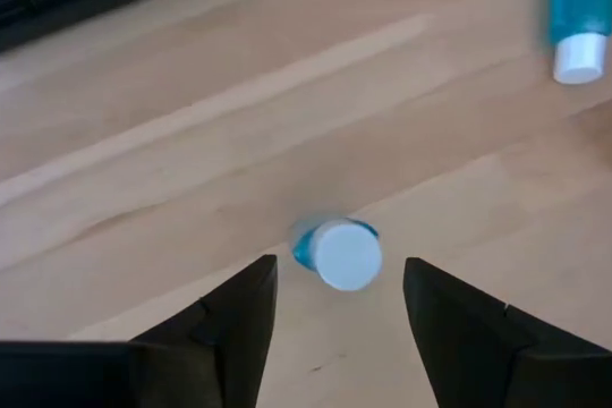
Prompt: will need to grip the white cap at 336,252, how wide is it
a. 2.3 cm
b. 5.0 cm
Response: a.

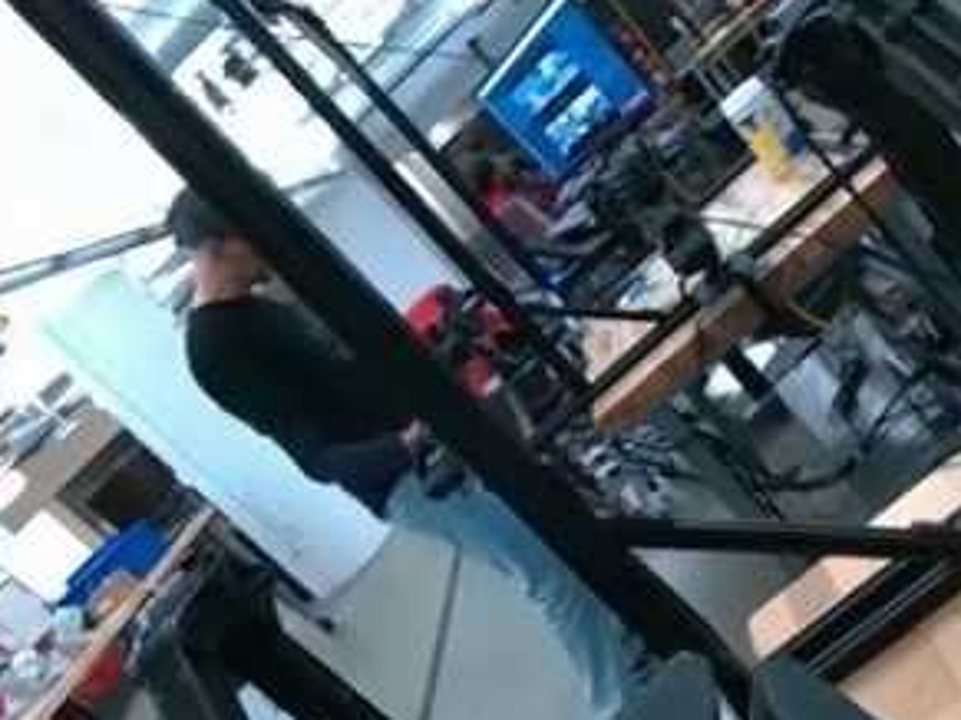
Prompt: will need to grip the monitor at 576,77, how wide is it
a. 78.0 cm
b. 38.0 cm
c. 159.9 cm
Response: b.

